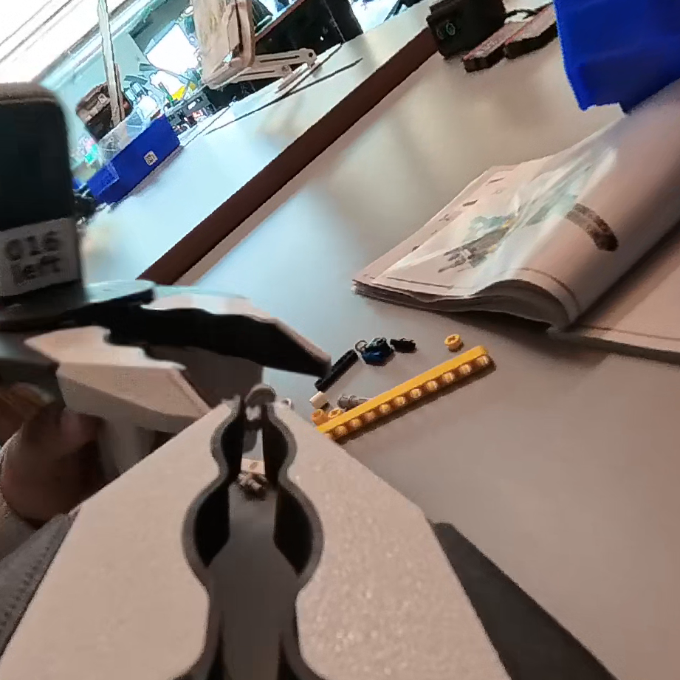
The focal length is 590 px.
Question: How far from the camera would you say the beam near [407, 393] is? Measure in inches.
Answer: Roughly 11.3 inches.

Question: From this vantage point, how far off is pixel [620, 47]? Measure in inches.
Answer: Approximately 13.3 inches.

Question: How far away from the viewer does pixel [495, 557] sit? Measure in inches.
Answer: Pixel [495, 557] sits about 7.7 inches away.

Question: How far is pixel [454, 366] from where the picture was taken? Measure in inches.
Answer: 11.1 inches or so.

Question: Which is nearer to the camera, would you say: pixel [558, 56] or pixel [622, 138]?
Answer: That would be pixel [622, 138].

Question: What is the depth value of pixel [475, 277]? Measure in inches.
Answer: Looks like 12.7 inches.

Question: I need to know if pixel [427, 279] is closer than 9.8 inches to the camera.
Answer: No.

